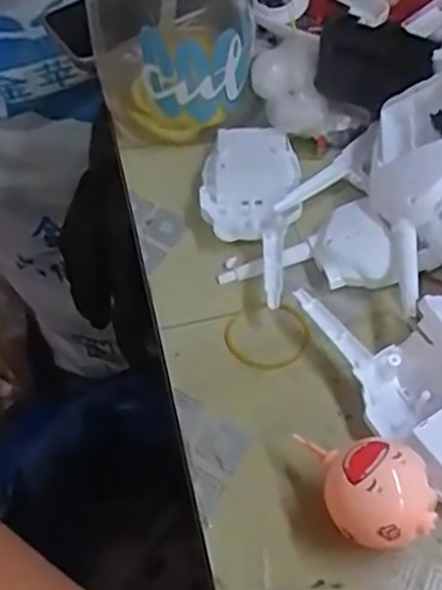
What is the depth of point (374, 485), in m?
0.30
